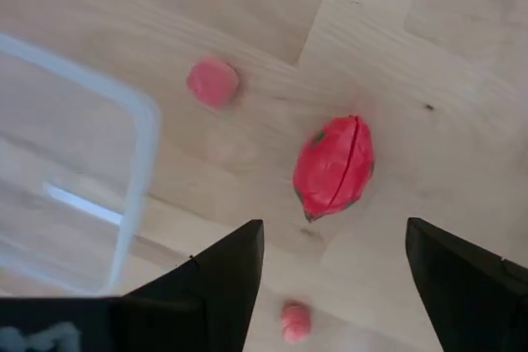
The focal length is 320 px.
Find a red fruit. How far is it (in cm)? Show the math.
Position in the image: (335, 159)
Endpoints: (294, 182), (372, 150)
Apparent size = sqrt((372 - 294)^2 + (182 - 150)^2) = 84 px
Physical size ≈ 5.3 cm
Distance = focal length * physical size / apparent size = 320 * 5.3 / 84 = 20.2 cm
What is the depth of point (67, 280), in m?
0.31
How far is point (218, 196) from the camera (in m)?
0.25
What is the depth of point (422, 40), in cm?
19.3
